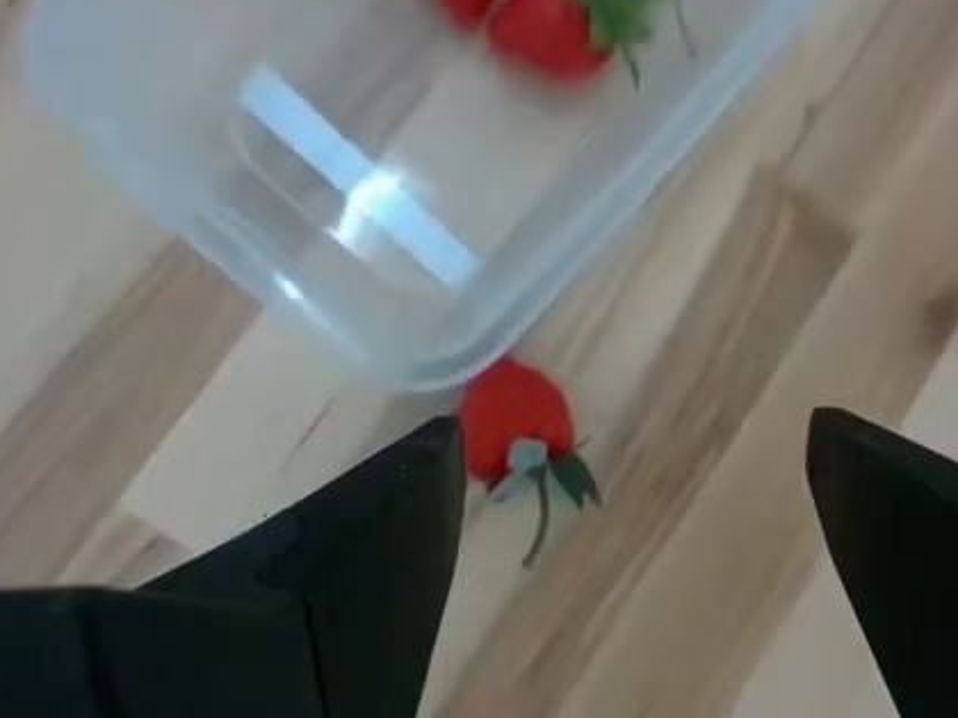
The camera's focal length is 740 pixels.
I'm trying to figure out the layout here. Is the tupperware at (174,105) on the left or the right of the strawberry at (516,420) in the photo?
left
Going by the picture alone, is the strawberry at (516,420) up or down from the tupperware at (174,105)? One word.
down
